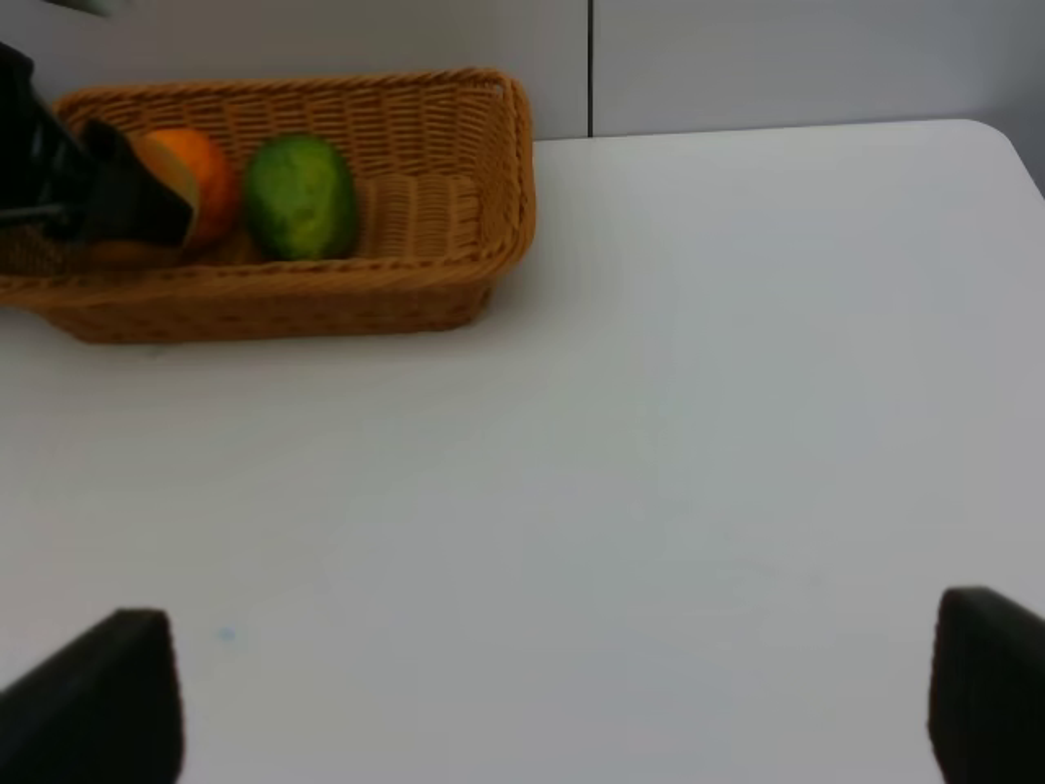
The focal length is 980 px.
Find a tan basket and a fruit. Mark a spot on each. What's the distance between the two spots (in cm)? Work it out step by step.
Tan basket: at (436, 146), depth ≈ 61.2 cm
Fruit: at (299, 188), depth ≈ 52.2 cm
Gap across the image ≈ 7.9 cm
Depth gap = 61.2 - 52.2 = 9.0 cm
Straight-line distance = √(gap across the image² + depth gap²) = √(7.9² + 9.0²) = 12.0 cm
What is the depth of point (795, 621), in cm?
39.9
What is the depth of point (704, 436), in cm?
47.0
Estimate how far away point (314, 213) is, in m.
0.52
